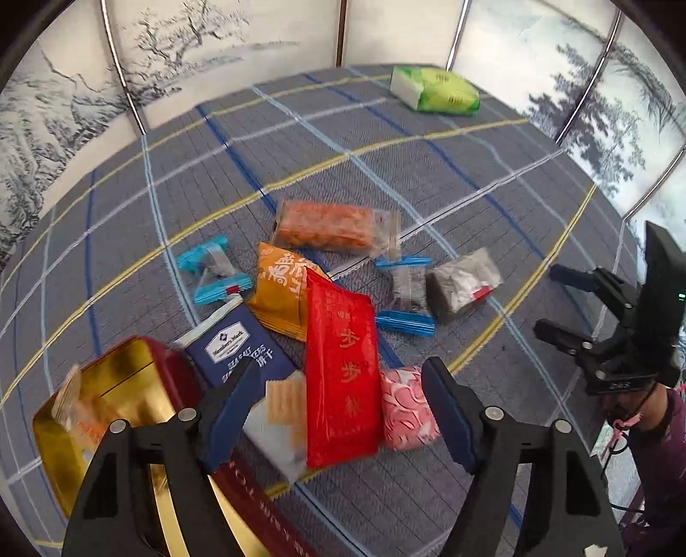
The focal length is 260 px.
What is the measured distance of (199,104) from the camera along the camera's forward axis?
12.39 inches

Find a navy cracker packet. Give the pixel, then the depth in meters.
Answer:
(240, 347), 0.155 meters

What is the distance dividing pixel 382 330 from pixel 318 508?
0.133m

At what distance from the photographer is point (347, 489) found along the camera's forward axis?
0.136 m

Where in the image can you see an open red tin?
(129, 386)

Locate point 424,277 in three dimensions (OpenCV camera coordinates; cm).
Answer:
(5.8, -1.0, 17.7)

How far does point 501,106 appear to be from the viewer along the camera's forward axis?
414 millimetres

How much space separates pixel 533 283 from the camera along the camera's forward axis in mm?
210

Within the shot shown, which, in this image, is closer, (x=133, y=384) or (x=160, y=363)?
(x=160, y=363)

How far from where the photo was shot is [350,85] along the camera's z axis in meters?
0.355

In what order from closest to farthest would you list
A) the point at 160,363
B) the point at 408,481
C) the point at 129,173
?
the point at 160,363 < the point at 408,481 < the point at 129,173

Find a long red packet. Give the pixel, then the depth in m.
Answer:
[343,407], 0.128 m

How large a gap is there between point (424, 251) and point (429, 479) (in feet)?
0.583

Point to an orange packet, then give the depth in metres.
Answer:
(279, 291), 0.159 metres

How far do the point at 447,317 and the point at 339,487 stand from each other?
137 millimetres

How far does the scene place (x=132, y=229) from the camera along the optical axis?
0.674 ft

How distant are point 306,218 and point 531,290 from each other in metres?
0.216

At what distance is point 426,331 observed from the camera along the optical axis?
173 mm

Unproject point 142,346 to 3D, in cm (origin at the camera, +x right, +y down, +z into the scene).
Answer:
(-11.6, 3.2, 12.0)

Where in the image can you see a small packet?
(73, 407)

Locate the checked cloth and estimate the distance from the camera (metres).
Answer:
(429, 172), 0.259 metres

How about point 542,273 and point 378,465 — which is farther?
point 542,273

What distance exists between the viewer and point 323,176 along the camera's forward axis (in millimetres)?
242
